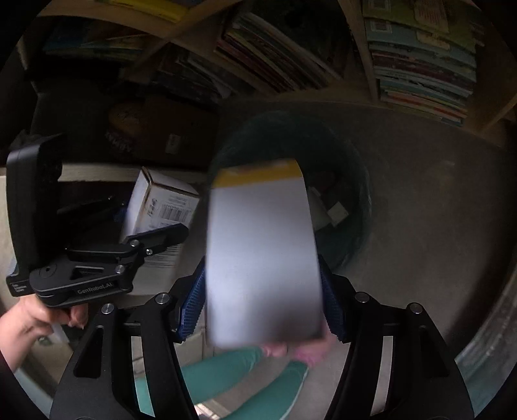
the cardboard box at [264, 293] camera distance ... 9.3 cm
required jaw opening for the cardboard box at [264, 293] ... 6.0 cm
